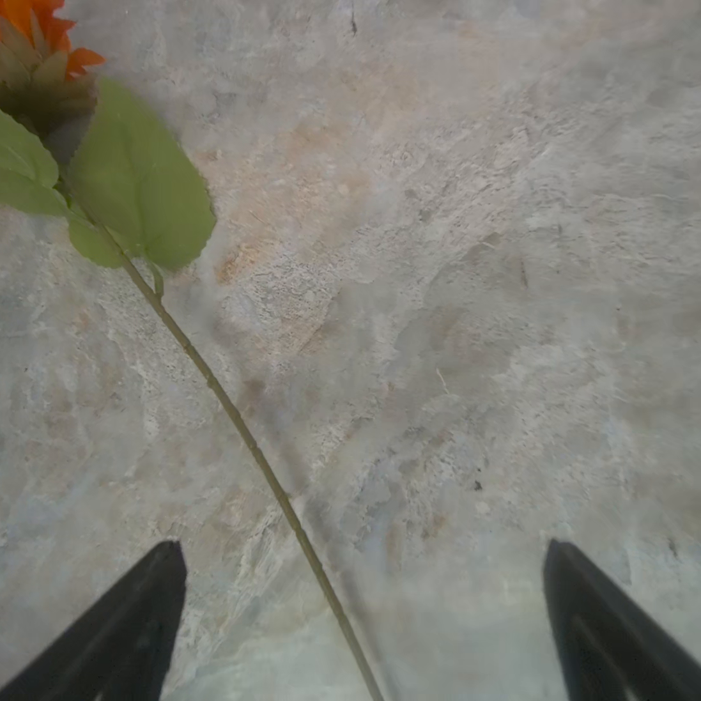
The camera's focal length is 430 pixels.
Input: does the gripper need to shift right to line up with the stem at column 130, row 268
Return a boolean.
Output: false
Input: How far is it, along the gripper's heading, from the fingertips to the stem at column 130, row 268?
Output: 145 mm or so.
